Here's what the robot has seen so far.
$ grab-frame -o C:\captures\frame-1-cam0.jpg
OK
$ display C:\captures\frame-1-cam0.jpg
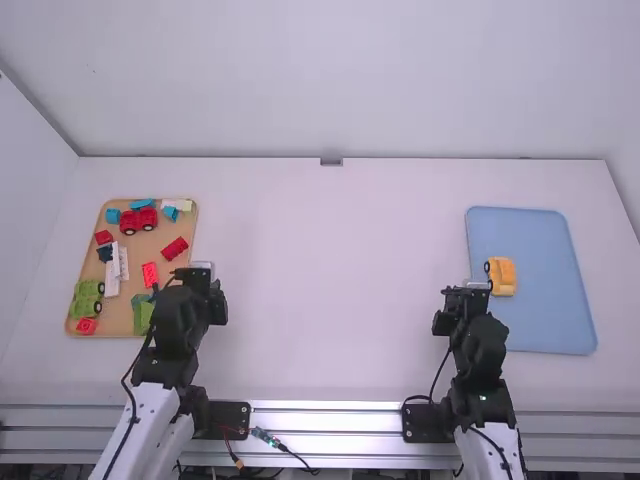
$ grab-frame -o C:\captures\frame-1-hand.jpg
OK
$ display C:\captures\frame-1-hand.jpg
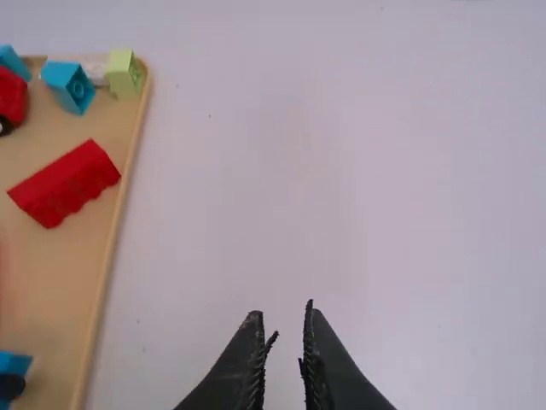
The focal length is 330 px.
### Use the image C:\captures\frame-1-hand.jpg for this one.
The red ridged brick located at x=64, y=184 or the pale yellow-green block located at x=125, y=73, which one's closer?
The red ridged brick.

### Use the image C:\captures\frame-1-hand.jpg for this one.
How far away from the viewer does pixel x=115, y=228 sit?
Roughly 0.236 meters.

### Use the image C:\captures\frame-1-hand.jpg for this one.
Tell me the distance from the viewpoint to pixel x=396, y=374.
Roughly 0.196 meters.

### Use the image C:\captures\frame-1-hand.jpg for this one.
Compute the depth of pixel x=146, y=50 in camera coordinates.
Roughly 0.347 meters.

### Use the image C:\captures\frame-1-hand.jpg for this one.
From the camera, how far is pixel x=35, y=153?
Roughly 0.273 meters.

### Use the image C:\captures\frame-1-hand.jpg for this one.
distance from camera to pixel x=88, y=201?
Roughly 0.249 meters.

